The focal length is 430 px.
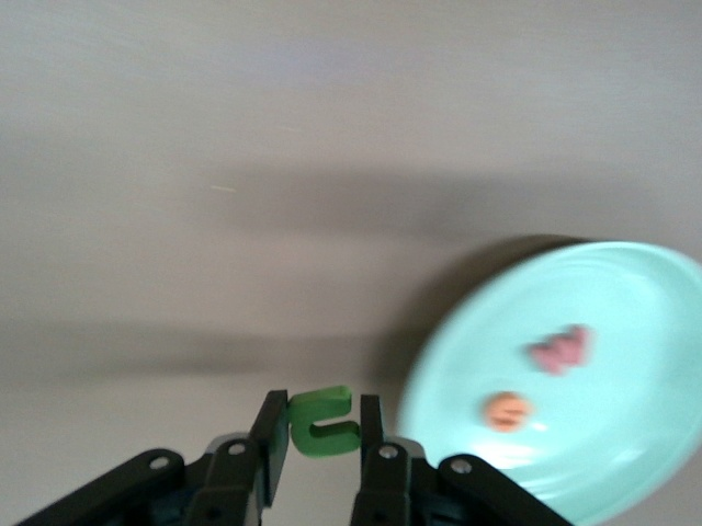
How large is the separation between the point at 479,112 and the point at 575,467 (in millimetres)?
243

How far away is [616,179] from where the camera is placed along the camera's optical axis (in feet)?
0.748

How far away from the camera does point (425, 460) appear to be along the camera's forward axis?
0.120 metres

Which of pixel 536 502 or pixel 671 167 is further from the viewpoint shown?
pixel 671 167

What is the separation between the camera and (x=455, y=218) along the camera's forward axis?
0.218 m

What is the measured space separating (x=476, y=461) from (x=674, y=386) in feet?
0.772

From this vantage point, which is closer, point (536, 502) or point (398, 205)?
point (536, 502)

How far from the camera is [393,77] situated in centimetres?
19.1

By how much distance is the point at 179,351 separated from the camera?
0.215 m

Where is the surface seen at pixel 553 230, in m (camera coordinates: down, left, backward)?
(-0.019, -0.109, -0.231)

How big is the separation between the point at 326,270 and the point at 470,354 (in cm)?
9.6

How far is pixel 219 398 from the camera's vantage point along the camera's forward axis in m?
0.228

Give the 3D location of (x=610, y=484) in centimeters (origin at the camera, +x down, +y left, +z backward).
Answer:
(14.7, -17.1, -28.1)

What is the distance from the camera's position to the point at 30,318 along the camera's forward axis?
0.196m

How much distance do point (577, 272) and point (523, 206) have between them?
0.162 ft

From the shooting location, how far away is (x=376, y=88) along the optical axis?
0.191 m

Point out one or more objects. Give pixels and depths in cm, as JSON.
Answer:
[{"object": "green plate", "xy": [626, 295], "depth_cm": 24.4}]

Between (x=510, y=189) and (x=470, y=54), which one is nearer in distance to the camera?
(x=470, y=54)
